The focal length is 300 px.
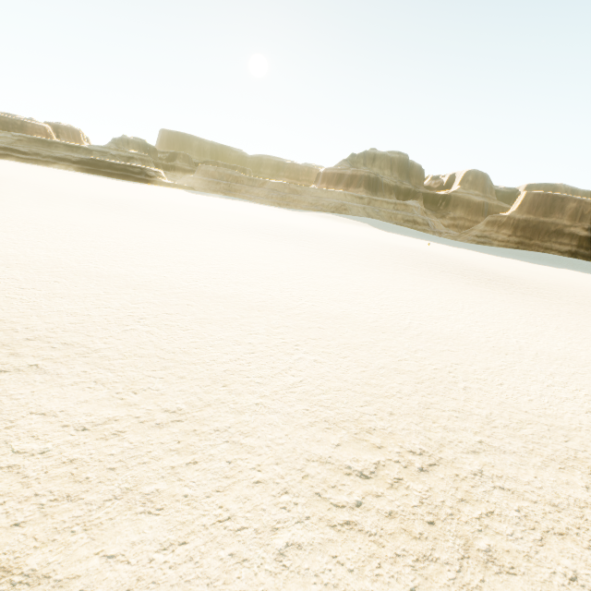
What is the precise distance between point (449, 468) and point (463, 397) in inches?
89.6

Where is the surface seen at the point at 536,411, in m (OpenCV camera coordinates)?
(4.95, 2.38, 6.06)

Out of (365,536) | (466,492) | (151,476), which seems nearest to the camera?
(365,536)

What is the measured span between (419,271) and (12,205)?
2677 cm

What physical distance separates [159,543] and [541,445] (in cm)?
594

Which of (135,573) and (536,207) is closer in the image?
(135,573)

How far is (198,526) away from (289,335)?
4.75 meters

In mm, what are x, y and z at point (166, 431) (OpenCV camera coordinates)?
(-1739, 1838, 3988)

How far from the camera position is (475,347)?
8.84 meters

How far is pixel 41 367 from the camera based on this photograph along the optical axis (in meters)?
4.78

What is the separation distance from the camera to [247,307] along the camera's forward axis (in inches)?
347

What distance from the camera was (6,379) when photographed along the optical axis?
4387 millimetres

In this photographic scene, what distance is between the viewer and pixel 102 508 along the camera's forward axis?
296cm

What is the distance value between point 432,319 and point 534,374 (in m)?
3.52

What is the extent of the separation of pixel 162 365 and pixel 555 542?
5.99 m

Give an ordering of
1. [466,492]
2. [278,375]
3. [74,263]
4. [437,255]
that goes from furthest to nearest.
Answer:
[437,255], [74,263], [278,375], [466,492]

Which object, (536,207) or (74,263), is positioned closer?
(74,263)

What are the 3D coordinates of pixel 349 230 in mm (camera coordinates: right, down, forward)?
(9266, -11167, 50688)

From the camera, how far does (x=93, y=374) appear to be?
483 cm

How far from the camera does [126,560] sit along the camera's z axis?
2.59 m

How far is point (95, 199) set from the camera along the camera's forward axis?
29625mm

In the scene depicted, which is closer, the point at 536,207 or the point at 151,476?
the point at 151,476

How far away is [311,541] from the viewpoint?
2998 millimetres
